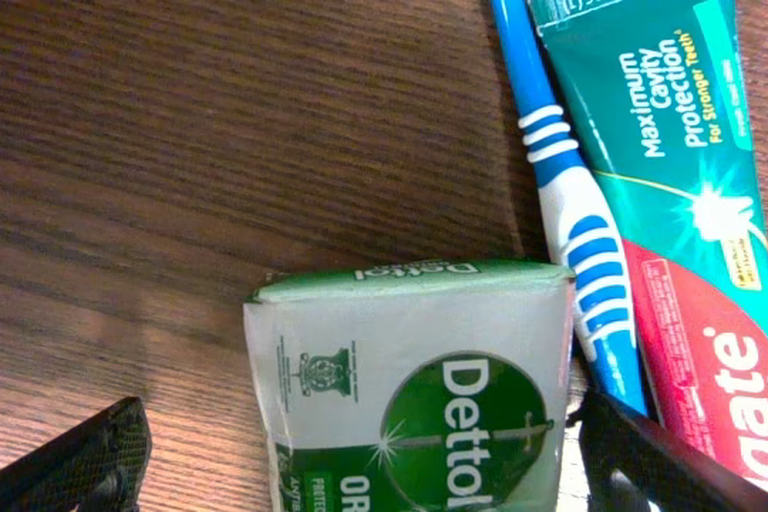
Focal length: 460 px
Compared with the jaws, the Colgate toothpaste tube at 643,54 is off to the right.
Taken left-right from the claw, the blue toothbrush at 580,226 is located 2 inches right.
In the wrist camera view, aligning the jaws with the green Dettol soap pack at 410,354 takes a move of 0 inches right and 1 inch up.
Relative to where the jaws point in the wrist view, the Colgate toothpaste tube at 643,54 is 3 inches up.
